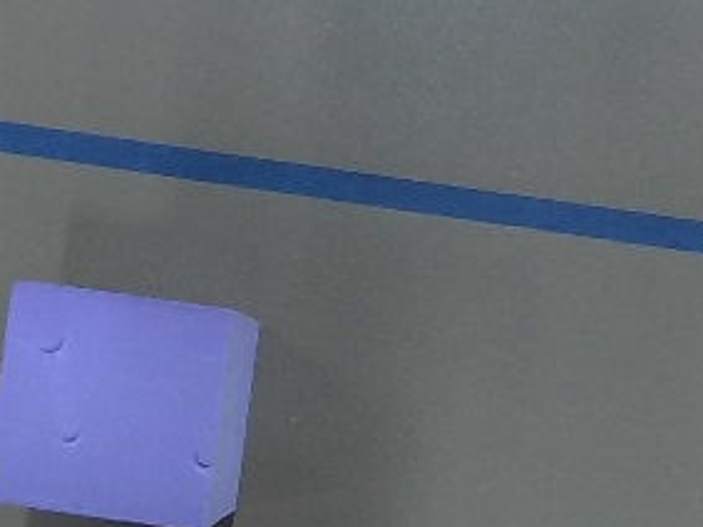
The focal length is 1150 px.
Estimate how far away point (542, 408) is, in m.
0.359
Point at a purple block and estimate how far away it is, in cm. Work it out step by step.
Position in the image: (125, 389)
Opposite edges: (106, 518), (137, 297)
Span in the image = sqrt((137 - 106)^2 + (518 - 297)^2) = 223 px
Actual span ≈ 6.0 cm
Distance = focal length * actual span / span in the image = 1150 * 6.0 / 223 = 30.9 cm
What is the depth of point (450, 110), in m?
0.365
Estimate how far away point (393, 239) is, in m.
0.364
